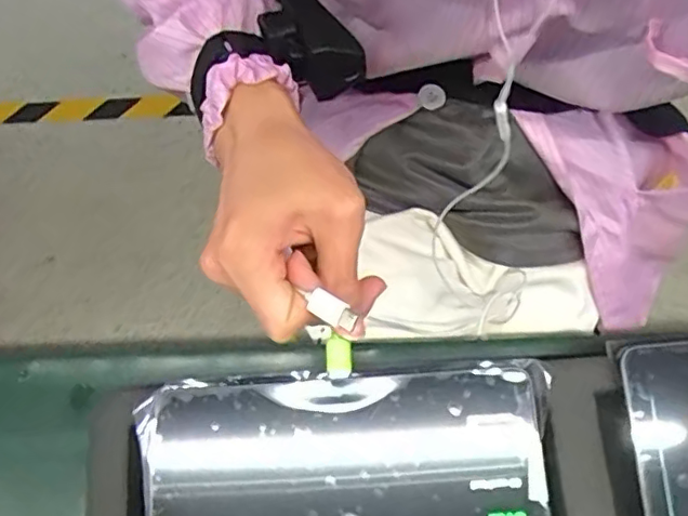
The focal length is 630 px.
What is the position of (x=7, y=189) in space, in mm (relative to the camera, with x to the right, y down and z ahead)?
(-642, -130, 1208)

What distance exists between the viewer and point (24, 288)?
1.08m

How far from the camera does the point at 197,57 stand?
1.135 feet

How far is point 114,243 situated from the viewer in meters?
1.10

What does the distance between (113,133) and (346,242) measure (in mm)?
1005

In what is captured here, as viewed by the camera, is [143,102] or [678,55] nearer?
[678,55]

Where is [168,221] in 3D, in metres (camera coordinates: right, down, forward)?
(-0.316, -0.066, 1.140)

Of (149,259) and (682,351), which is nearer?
(682,351)

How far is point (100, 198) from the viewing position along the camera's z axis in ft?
3.65

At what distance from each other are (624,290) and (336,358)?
0.32 metres

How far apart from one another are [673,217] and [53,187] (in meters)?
1.00

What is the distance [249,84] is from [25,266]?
94.3cm

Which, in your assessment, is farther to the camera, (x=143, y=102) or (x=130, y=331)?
(x=143, y=102)

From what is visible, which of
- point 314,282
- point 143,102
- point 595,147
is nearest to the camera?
point 314,282

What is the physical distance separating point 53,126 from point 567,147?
1.05 meters

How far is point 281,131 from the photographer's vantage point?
291mm

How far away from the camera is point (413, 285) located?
440 millimetres

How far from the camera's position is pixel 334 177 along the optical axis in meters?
0.27

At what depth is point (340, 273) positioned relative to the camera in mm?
275

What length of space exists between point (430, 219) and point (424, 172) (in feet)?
0.13

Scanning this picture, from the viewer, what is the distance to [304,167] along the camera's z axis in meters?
0.28

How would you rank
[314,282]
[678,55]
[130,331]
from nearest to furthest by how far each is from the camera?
[314,282], [678,55], [130,331]

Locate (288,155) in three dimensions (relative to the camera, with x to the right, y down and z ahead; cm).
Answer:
(-2.5, -4.6, 28.1)
